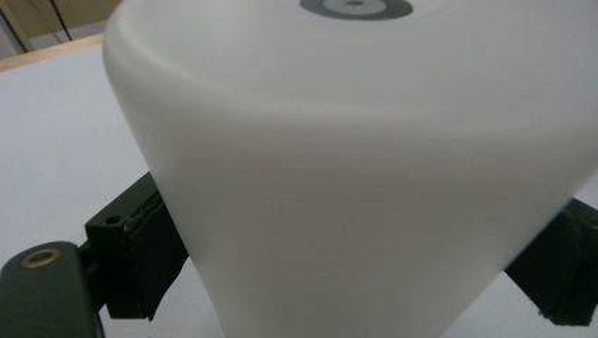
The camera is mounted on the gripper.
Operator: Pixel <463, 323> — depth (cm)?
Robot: 13.0 centimetres.
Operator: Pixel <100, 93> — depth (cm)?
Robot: 25.9 centimetres.
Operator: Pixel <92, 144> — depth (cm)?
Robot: 21.2 centimetres.
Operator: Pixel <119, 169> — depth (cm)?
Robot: 19.5 centimetres.
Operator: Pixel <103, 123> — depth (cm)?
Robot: 22.9 centimetres.
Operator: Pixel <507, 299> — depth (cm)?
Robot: 13.6 centimetres.
